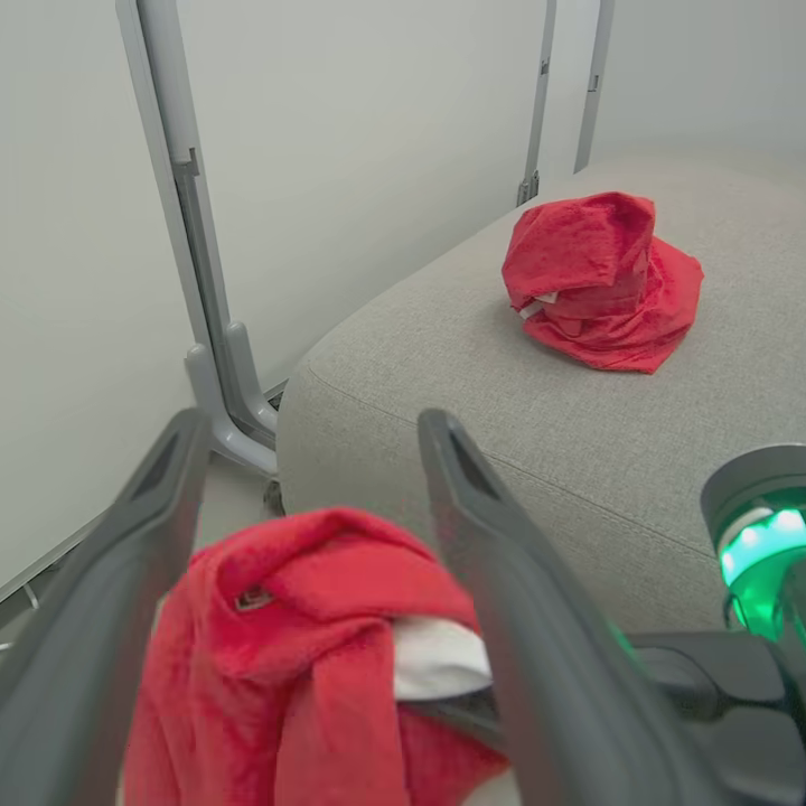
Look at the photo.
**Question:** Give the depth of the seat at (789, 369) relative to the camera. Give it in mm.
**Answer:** The seat at (789, 369) sits about 444mm away.

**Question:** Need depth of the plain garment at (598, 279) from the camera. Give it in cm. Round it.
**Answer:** It's about 42cm away.

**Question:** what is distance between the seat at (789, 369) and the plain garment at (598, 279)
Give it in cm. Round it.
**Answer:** I'd say 19cm.

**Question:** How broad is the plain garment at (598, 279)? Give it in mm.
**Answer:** Something like 174mm.

